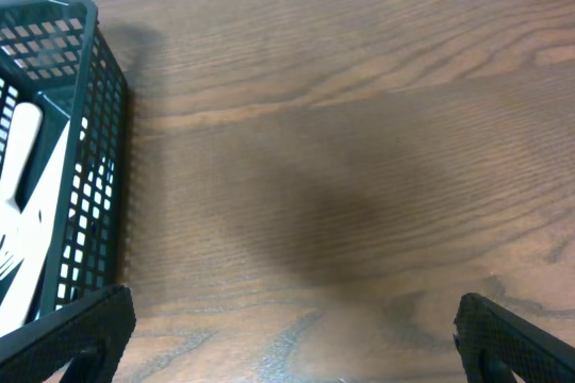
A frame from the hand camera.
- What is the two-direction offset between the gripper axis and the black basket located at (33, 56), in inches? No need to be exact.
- Left 10 in, then up 2 in
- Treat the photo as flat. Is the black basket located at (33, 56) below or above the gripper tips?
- Above
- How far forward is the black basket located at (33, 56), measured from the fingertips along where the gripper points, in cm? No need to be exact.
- 27 cm
